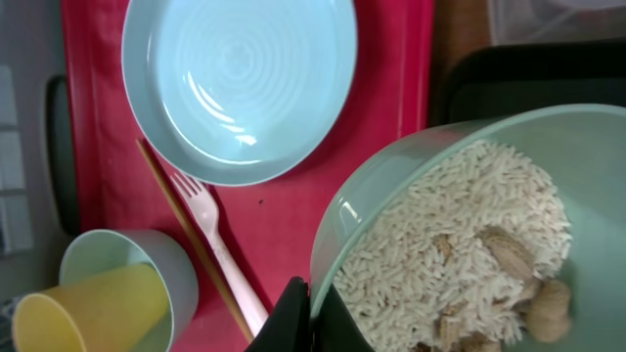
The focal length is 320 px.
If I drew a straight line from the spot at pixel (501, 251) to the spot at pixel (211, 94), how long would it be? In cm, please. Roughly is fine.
21
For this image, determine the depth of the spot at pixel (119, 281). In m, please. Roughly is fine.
0.26
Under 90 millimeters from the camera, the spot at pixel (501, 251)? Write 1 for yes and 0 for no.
0
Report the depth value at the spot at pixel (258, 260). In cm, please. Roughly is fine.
25
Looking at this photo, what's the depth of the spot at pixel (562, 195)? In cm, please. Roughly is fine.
11
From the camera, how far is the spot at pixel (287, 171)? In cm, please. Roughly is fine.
22
